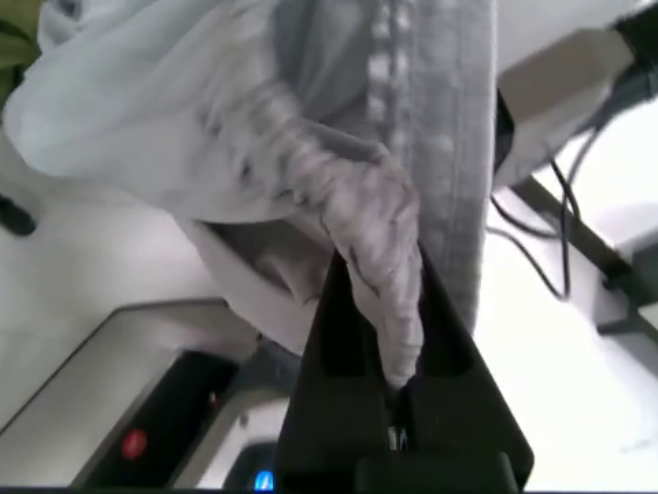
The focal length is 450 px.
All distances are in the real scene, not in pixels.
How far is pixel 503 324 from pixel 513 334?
4.1cm

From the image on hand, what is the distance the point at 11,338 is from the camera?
2.378 ft

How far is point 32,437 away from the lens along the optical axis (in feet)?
1.612

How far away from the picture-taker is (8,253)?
77.3cm

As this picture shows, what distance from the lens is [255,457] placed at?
0.349m

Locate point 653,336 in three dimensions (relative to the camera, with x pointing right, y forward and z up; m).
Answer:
(1.089, 1.455, -0.302)

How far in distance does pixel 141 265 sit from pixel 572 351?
1309 mm

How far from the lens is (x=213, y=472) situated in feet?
1.076

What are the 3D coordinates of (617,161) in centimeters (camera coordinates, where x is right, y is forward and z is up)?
(89.8, 135.4, 26.7)

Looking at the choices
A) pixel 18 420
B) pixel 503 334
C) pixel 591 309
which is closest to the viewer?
pixel 18 420

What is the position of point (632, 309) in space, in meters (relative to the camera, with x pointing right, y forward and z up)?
(1.026, 1.466, -0.211)

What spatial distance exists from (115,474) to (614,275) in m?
1.764

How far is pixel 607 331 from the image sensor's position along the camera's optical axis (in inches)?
59.25

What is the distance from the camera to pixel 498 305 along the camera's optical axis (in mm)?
1370

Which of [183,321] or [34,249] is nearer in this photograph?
[183,321]

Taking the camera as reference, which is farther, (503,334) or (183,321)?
(503,334)

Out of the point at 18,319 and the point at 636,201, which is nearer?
the point at 18,319

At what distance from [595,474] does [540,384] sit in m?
0.276

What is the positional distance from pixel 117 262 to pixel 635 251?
5.616ft

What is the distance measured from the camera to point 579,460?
122.5 centimetres

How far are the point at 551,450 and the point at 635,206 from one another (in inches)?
33.83

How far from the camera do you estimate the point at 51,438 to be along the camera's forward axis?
19.60 inches

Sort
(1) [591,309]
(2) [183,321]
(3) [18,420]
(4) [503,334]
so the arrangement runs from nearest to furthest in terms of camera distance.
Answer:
(3) [18,420] → (2) [183,321] → (4) [503,334] → (1) [591,309]
